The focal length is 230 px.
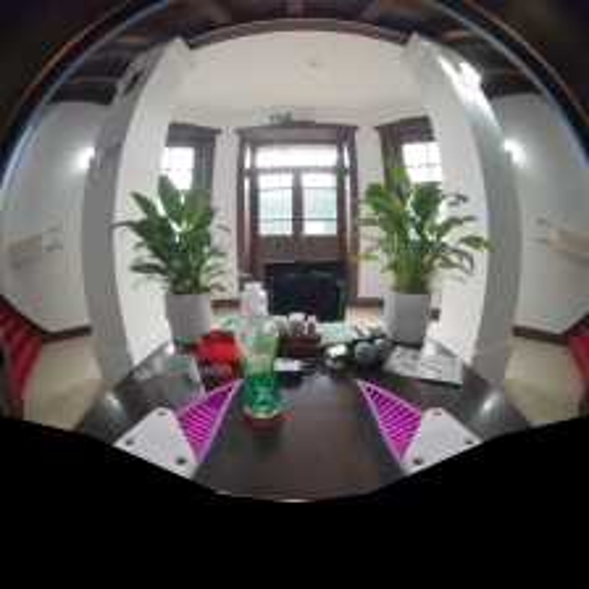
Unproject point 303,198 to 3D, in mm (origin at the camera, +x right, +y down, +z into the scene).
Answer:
(126, -1546, 3536)

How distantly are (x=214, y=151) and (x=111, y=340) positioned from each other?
3.194 metres

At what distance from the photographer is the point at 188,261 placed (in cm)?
58.9

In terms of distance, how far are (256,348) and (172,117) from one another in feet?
13.278

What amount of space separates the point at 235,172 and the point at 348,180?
1.772 m

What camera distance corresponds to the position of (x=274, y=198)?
354.3 cm

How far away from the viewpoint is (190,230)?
0.618 meters

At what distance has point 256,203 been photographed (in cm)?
352.1

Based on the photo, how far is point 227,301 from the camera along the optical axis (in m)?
3.634

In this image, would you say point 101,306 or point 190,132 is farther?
point 190,132

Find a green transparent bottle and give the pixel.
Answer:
(261, 366)

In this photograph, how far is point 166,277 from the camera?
0.635m

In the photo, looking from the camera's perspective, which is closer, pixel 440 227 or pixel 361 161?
pixel 440 227

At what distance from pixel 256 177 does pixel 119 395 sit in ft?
12.305

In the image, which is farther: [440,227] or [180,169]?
[180,169]

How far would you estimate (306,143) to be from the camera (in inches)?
129.73

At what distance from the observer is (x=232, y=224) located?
3.332 m

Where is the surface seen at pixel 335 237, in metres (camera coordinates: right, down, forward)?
(0.643, -0.904, 3.659)
